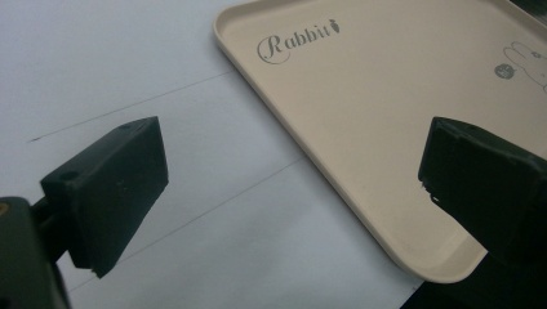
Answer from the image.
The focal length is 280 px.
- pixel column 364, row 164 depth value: 20.4cm
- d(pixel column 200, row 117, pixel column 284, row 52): 10.0cm
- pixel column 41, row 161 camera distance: 16.1cm
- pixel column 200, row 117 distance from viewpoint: 19.7cm
